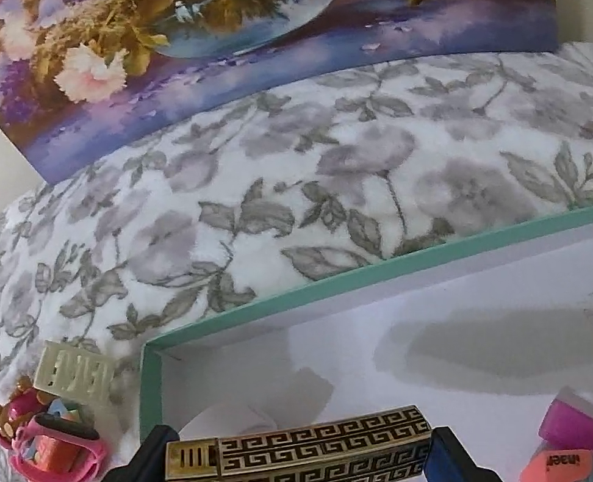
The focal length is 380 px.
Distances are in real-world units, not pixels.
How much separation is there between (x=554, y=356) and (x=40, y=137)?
1.653ft

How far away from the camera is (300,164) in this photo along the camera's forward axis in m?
0.263

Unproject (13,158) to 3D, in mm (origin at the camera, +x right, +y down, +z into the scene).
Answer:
(-374, -137, 396)

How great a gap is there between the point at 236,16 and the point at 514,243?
0.909ft

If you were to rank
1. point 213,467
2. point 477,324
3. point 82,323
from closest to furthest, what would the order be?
1. point 213,467
2. point 477,324
3. point 82,323

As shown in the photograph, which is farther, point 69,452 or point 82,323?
point 82,323

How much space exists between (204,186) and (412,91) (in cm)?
17.9

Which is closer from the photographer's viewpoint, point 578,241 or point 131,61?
point 578,241

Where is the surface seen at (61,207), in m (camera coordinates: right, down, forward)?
(-0.260, -0.051, 0.364)

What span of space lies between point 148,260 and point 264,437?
0.630 ft

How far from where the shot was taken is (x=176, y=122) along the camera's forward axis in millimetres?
359

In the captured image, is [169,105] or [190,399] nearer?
[190,399]

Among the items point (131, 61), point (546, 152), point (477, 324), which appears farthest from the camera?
point (131, 61)

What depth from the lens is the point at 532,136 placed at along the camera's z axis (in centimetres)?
21.7

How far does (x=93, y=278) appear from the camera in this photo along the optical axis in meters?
0.278

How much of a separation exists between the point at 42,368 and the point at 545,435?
0.272 metres

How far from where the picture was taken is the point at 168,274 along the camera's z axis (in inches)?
9.63

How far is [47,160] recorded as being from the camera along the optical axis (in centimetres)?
37.9

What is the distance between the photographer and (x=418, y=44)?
0.293m

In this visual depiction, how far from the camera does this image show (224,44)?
302 millimetres

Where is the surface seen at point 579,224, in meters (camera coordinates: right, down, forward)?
(0.148, -0.018, 0.158)

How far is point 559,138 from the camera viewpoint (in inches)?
8.17

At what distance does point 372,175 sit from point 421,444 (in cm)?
17.7
